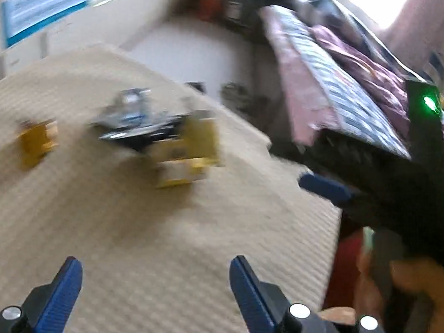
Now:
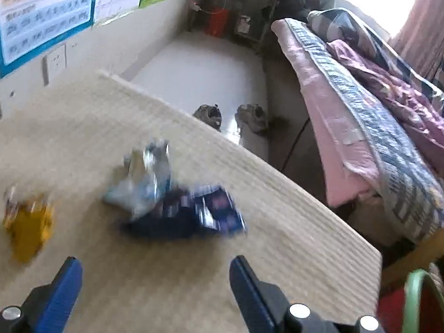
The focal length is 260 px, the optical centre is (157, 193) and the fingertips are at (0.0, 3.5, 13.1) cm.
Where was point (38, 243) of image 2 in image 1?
[43, 154]
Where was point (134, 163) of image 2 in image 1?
[120, 100]
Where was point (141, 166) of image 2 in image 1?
[126, 101]
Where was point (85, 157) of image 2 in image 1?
[83, 99]
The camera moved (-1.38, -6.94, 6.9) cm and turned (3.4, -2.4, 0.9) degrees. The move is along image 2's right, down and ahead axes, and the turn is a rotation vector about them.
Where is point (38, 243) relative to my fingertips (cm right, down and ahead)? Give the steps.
Match in image 1: (43, 154)
Lens distortion: too large to triangulate
Depth ≈ 19.1 cm
Right of the camera ≈ -9.6 cm
Down from the camera ≈ 4.0 cm
From the fingertips = (right, down, depth) − fingertips = (-9.6, 4.0, 19.1) − (0.0, 3.5, 13.1) = (-9.6, 0.5, 6.0) cm
If I closed now, would that point be between the fingertips? no
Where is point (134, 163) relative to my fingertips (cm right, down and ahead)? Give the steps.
Match in image 1: (120, 100)
Lens distortion: too large to triangulate
Depth ≈ 24.4 cm
Right of the camera = (x − centre x) × depth ÷ focal length = (134 − 157) × 24.4 ÷ 260 = -2.2 cm
Down from the camera = (y − centre y) × depth ÷ focal length = (163 − 193) × 24.4 ÷ 260 = -2.8 cm
From the fingertips = (right, down, depth) − fingertips = (-2.2, -2.8, 24.4) − (0.0, 3.5, 13.1) = (-2.2, -6.3, 11.3) cm
If I closed now, would that point be between the fingertips? no
